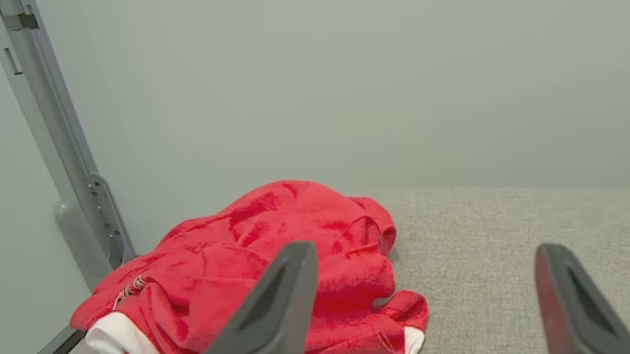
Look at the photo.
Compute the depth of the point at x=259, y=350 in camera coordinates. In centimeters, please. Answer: 8.2 centimeters
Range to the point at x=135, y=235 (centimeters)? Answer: 99.6 centimeters
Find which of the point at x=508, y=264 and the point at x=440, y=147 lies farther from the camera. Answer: the point at x=440, y=147
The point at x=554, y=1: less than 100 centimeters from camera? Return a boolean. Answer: true
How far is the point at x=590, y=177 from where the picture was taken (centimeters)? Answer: 68.5 centimeters
